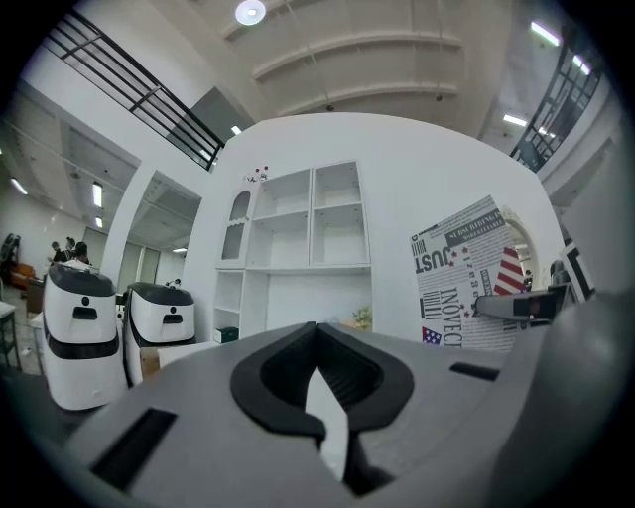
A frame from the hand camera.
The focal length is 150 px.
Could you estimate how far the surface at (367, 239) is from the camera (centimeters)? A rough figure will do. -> 66 cm
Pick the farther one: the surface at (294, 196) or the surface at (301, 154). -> The surface at (301, 154)
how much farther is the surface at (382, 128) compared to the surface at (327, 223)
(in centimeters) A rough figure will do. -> 21 cm
